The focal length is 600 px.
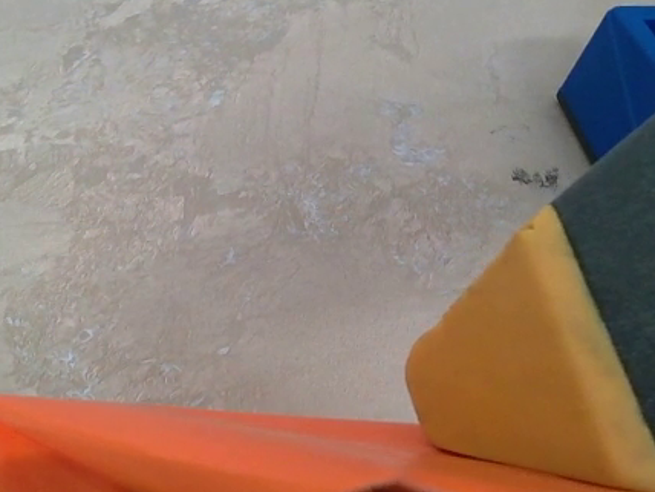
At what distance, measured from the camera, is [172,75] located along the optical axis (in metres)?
0.373

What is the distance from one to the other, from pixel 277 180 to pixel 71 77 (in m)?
0.149

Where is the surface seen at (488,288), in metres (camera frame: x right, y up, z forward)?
(0.022, -0.006, 0.085)

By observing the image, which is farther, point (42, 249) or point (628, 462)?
point (42, 249)

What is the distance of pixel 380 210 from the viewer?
333 mm

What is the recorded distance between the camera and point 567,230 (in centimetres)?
7.7

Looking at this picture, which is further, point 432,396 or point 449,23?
point 449,23

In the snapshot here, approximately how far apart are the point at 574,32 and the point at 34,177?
39.0cm

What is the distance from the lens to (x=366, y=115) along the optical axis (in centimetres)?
37.7

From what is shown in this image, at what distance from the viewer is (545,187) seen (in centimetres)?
36.3

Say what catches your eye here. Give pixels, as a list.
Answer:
- paper (245,471)

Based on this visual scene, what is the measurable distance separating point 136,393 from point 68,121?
0.573 feet

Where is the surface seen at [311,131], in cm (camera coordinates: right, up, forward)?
(-1.0, 6.8, 36.2)

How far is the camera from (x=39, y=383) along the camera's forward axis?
0.806 ft

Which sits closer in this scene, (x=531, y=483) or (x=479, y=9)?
(x=531, y=483)

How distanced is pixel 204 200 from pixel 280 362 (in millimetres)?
102

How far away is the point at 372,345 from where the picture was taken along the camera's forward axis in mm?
283

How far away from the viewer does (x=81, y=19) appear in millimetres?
393
